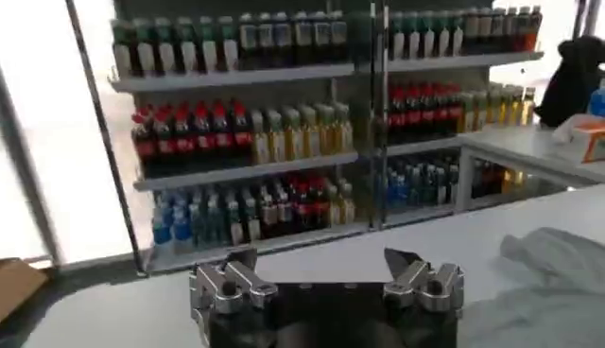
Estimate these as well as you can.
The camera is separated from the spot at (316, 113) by 4.3 ft.
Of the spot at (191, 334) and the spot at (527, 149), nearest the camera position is the spot at (191, 334).
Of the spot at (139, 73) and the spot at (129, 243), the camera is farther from the spot at (129, 243).
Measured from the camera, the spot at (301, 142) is 4.2 ft away.
